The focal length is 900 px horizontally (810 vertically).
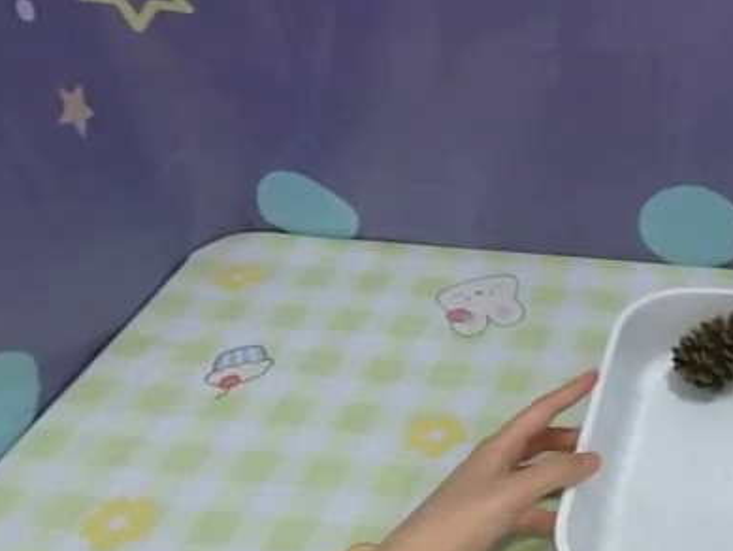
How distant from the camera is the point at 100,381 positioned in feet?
2.364

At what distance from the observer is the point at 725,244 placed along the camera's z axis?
0.646m

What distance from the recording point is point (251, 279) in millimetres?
776

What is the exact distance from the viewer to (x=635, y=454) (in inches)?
21.54

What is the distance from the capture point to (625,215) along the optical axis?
66.7 centimetres

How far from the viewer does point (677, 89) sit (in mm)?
582

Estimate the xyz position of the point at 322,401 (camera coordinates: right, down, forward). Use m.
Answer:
(-0.027, 0.093, 0.654)

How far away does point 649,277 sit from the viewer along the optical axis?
0.688m

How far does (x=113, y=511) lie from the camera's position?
2.058 ft

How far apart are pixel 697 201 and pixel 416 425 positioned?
0.861ft

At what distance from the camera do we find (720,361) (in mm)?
547

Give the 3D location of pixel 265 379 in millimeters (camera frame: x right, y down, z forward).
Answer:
(-64, 79, 684)

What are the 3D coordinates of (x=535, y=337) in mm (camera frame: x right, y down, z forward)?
(116, 51, 656)
